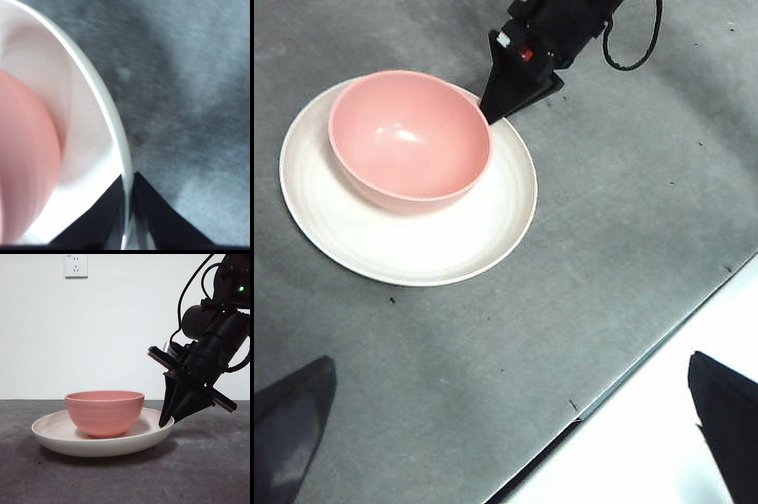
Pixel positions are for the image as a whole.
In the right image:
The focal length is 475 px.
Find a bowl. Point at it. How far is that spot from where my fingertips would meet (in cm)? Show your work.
Where the fingertips would meet: pixel (517, 367), depth ≈ 12.3 cm
Bowl: pixel (409, 135), depth ≈ 42.7 cm
Ahead = object depth - fingertip depth = 42.7 - 12.3 = 30.4 cm
Right of the fingertips ≈ -9.5 cm
Down from the fingertips ≈ -13.5 cm
Straight-line distance = √(ahead² + right² + down²) = √(30.4² + (-9.5)² + (-13.5)²) = 34.6 cm
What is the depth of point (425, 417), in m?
0.329
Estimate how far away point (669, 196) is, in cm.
49.4
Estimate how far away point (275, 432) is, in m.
0.097
